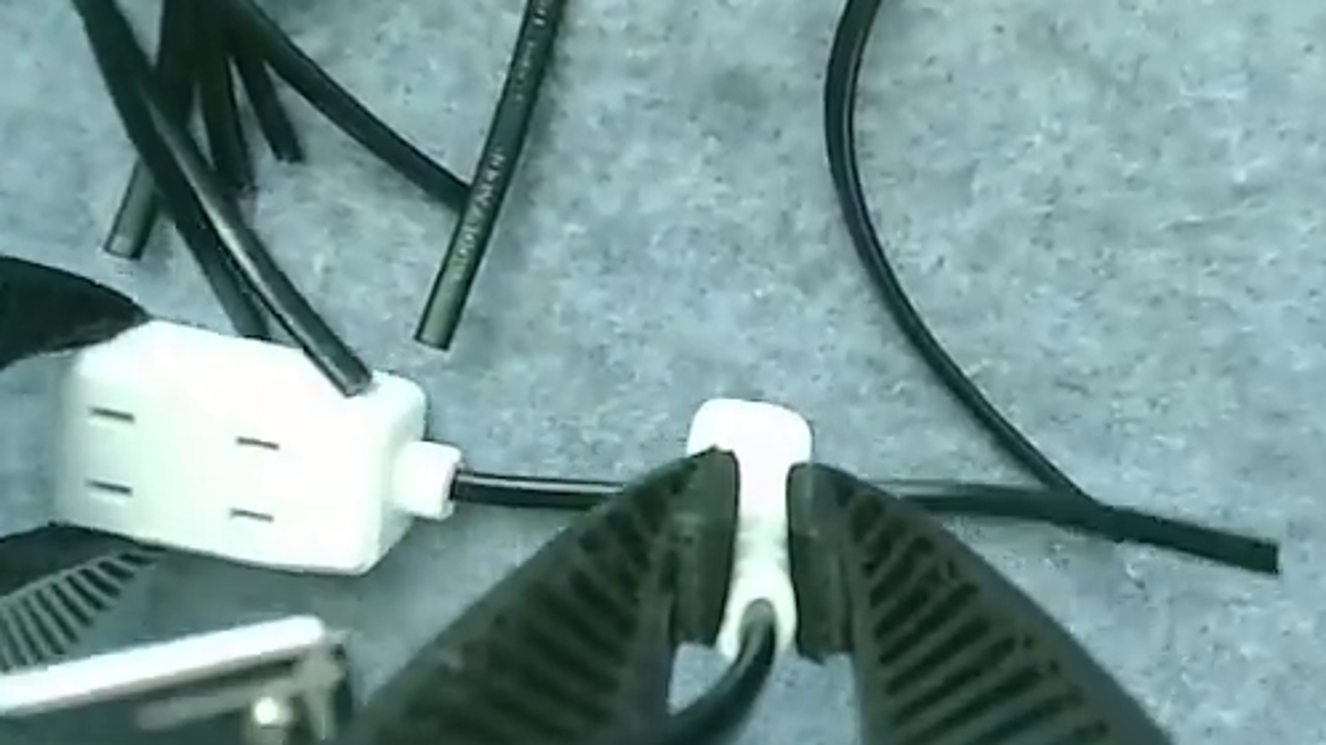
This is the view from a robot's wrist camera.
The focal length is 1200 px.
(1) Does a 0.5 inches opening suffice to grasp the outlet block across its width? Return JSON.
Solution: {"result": false}
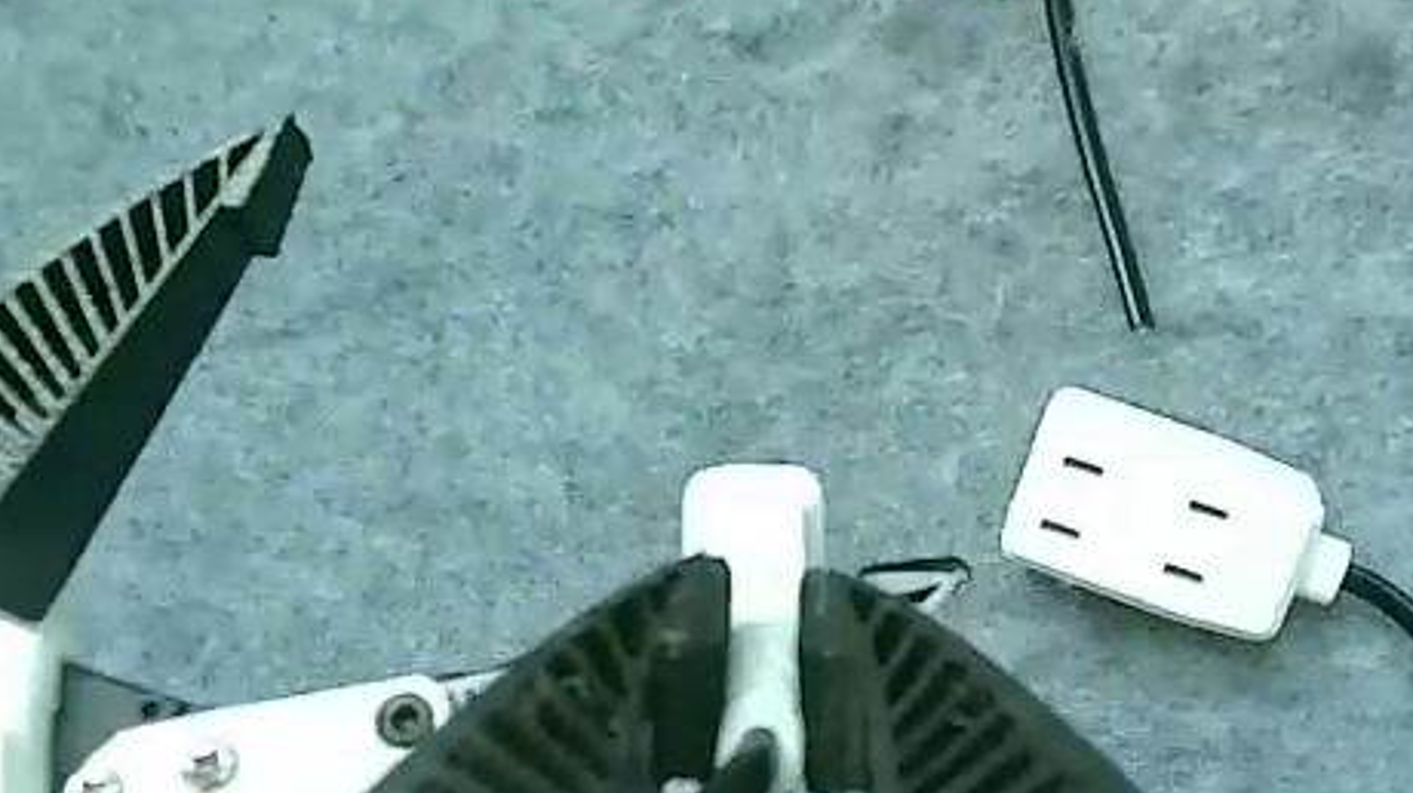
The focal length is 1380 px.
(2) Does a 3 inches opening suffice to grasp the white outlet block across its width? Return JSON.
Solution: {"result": true}
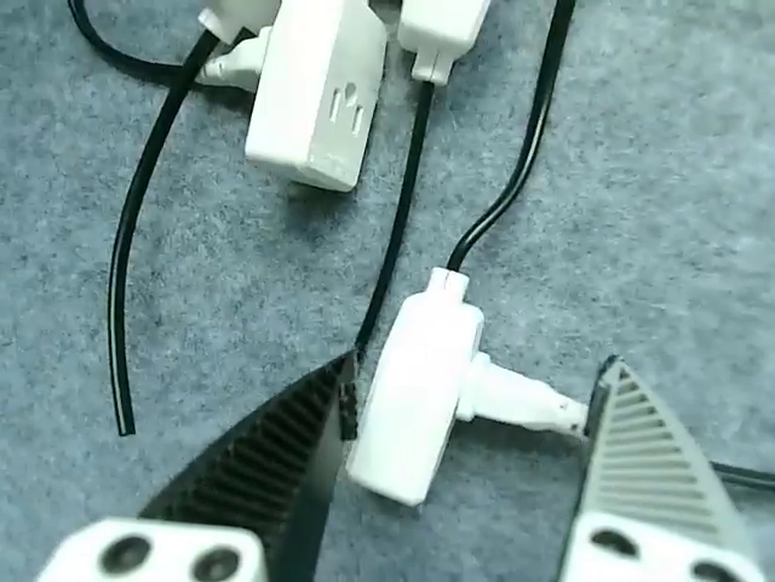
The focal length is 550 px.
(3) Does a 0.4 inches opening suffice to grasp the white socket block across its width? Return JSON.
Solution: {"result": false}
